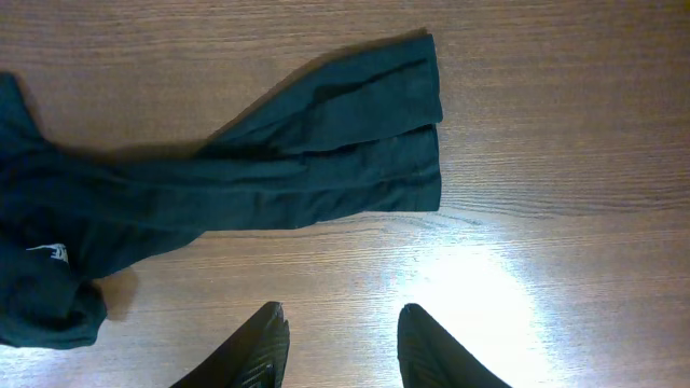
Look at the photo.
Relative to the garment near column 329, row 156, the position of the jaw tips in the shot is lower.
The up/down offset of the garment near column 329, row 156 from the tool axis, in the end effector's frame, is 3.1 centimeters down.
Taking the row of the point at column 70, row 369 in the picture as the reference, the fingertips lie above it.
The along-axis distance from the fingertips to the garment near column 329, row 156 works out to 23.0 centimeters.
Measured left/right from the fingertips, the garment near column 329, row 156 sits 1.3 centimeters left.
